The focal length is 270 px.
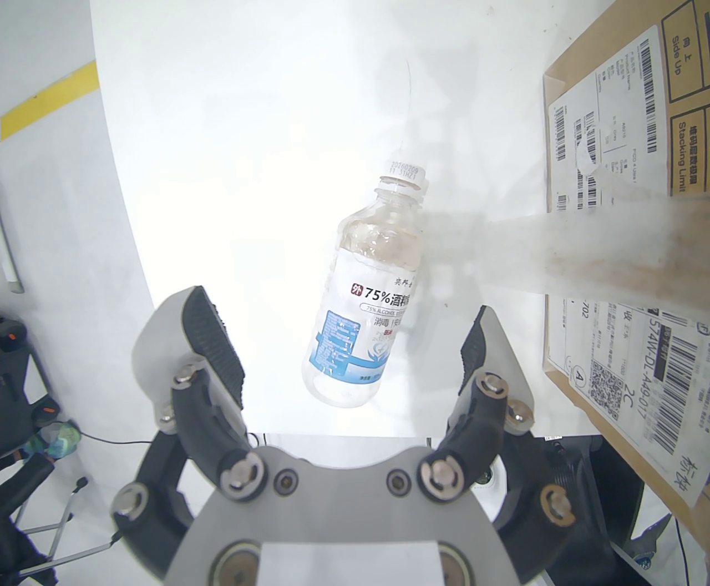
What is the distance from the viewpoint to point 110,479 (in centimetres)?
137.0

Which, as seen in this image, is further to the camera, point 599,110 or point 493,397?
point 599,110

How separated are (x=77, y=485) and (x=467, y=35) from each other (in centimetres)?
244.0

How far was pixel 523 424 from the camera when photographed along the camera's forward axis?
0.082 metres

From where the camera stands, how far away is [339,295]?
0.178 m

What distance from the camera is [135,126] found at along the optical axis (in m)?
0.231

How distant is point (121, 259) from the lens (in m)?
1.003

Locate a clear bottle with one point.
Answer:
(365, 311)

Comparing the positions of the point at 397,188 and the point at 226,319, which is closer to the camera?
the point at 397,188

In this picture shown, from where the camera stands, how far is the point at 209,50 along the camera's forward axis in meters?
0.204

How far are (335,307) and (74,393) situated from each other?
70.89 inches

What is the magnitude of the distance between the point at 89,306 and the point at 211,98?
1343 mm

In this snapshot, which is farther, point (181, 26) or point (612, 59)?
point (181, 26)

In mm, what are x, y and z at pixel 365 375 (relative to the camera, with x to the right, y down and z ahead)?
(14, 57, 189)

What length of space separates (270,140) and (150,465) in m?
0.228

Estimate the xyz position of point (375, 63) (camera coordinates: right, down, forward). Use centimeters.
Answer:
(2.3, -17.3, 18.9)

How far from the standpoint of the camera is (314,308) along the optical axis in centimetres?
25.0

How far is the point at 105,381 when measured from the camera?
1.186 metres
